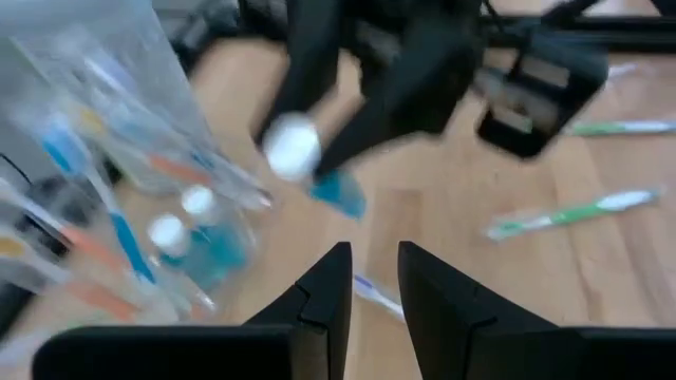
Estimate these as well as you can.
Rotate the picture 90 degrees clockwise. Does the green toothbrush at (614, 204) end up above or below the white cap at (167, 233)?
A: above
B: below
B
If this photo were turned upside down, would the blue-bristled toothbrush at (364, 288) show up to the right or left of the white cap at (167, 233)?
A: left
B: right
A
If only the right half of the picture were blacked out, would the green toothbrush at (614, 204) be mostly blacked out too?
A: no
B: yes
B
